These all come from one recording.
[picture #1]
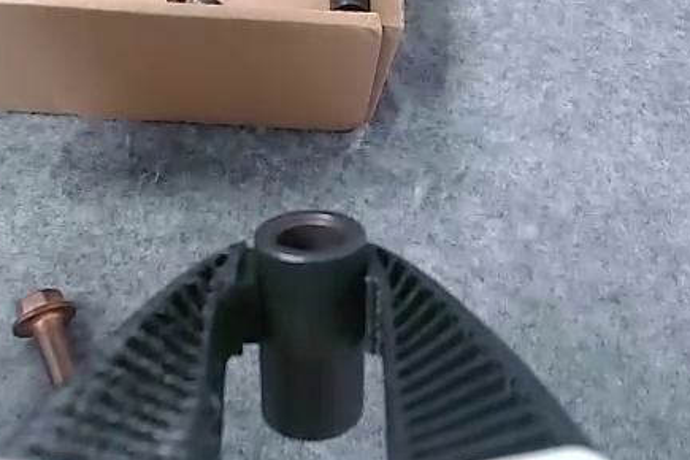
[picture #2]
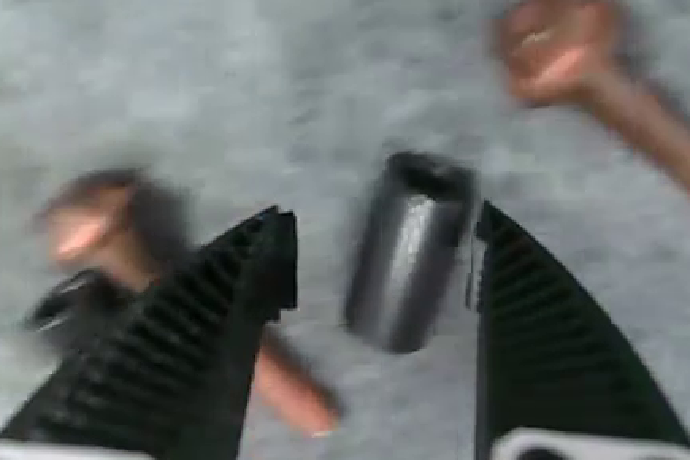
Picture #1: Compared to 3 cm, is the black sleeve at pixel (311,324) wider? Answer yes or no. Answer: No
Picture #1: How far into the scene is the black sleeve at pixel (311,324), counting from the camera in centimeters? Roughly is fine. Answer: I'd estimate 12 cm.
